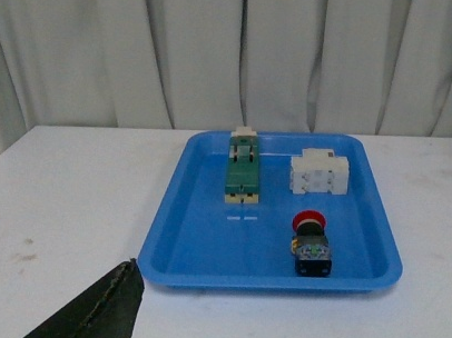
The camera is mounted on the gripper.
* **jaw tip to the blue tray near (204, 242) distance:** 0.428 m
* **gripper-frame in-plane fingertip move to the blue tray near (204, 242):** left by 0.090 m and down by 0.260 m
